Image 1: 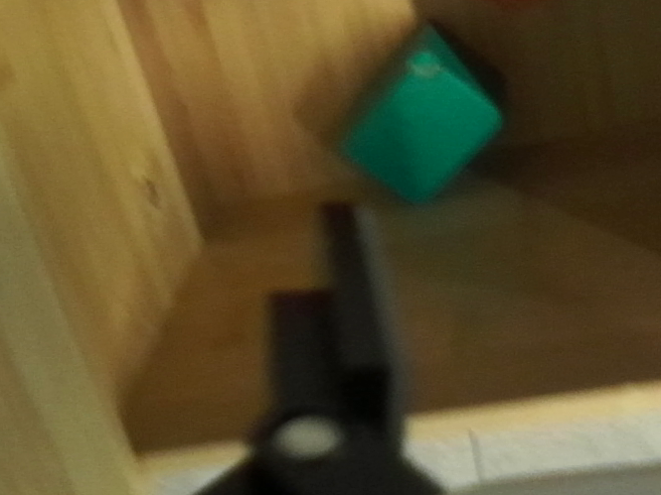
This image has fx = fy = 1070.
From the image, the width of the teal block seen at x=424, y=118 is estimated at 0.045 meters.
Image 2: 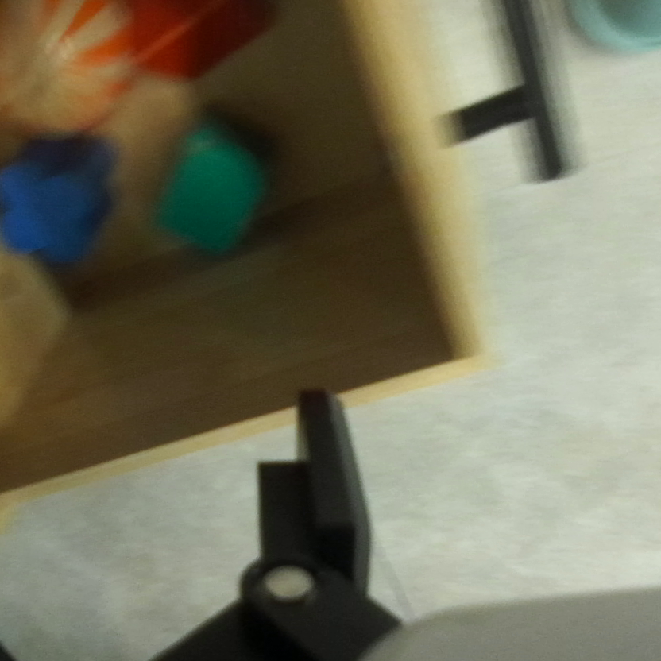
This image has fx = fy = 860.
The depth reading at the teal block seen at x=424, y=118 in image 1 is 0.319 meters.
